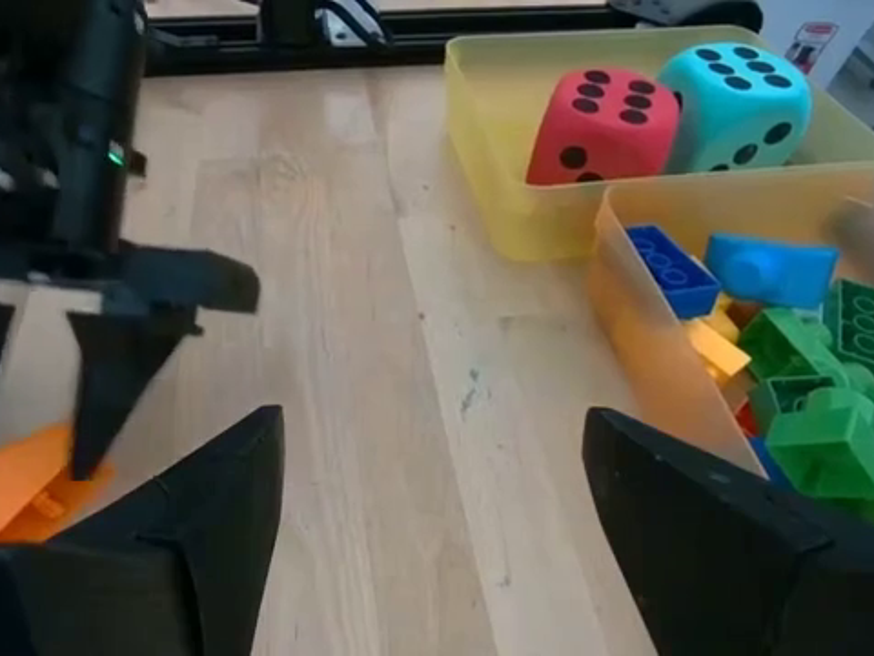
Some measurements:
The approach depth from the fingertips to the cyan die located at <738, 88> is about 30.7 cm.
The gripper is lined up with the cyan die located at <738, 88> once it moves 21.3 cm right and 7.0 cm up.
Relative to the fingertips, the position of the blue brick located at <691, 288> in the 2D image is higher.
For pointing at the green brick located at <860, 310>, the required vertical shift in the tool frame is down.
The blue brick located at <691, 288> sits 30.6 cm from the camera.
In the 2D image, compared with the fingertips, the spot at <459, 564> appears lower.
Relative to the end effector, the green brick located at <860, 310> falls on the right.
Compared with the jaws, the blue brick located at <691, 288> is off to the right.
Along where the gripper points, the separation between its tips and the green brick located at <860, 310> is 22.3 cm.
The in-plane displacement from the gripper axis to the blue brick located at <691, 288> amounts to 14.9 cm right and 3.1 cm down.
